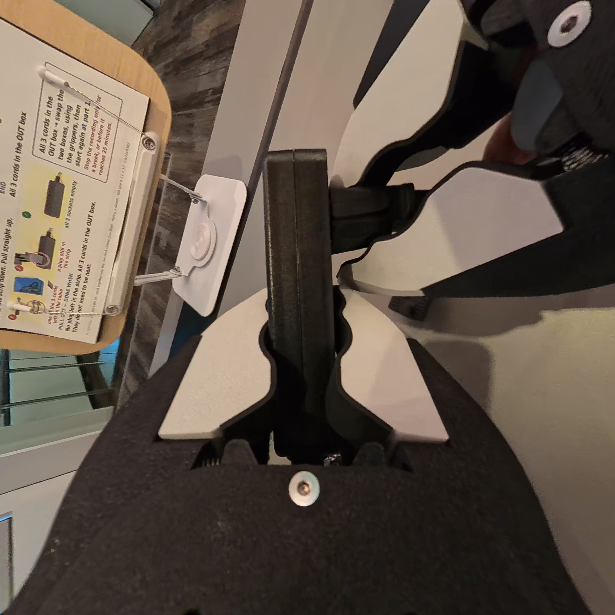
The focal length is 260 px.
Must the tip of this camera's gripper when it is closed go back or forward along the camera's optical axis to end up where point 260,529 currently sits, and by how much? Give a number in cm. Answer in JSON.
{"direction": "back", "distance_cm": 10.0}

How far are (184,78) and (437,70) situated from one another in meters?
3.11

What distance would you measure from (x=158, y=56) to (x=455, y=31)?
3983mm

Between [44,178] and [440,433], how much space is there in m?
0.39

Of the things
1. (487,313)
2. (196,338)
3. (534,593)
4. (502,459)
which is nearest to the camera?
(534,593)

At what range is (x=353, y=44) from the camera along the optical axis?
11.25 inches

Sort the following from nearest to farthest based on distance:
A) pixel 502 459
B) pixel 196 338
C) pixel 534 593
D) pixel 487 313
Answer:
pixel 534 593, pixel 502 459, pixel 196 338, pixel 487 313

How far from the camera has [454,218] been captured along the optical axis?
7.6 cm

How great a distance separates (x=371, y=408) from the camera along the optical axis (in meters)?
0.07

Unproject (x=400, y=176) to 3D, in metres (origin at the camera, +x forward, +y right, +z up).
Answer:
(0.243, 0.088, 0.123)

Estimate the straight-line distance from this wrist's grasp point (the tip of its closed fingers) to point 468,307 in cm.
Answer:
13.9

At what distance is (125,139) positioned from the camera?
0.880ft

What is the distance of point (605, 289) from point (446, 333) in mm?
92

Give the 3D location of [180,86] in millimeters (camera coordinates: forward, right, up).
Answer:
(2284, -1121, 1960)

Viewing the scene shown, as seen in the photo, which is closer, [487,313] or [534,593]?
[534,593]

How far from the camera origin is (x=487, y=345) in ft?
0.63

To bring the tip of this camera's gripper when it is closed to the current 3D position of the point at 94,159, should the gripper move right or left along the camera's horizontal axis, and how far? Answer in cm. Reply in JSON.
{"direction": "left", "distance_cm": 21.8}

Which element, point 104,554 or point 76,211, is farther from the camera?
point 76,211

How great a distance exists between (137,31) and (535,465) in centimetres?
492.8

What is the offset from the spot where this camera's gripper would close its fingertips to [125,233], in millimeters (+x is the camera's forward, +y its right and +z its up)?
(141, -200, 74)

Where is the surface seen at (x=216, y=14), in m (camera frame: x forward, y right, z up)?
(1.948, -0.690, 2.209)

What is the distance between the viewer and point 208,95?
1960 millimetres

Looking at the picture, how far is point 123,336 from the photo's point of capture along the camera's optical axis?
286.3 centimetres

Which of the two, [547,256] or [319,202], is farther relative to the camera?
[319,202]

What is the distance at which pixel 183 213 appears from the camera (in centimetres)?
212.8

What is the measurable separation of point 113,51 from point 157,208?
2.65m

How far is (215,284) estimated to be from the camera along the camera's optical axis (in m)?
0.42
